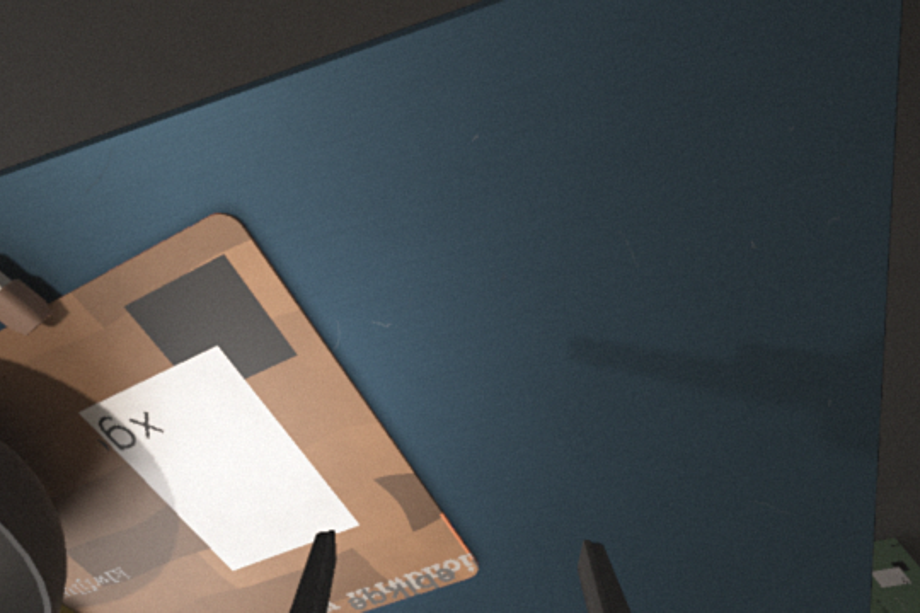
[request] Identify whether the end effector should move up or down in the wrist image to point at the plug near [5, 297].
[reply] Up.
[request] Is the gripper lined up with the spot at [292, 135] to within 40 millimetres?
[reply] No.
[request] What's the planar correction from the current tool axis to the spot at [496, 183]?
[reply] Right by 17 millimetres / up by 59 millimetres.
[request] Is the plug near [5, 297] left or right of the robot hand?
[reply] Left.
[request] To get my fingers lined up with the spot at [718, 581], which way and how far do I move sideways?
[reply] Right by 157 millimetres.
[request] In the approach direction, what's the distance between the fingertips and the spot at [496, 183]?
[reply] About 124 millimetres.
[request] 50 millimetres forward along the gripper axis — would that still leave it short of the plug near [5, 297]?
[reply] Yes.
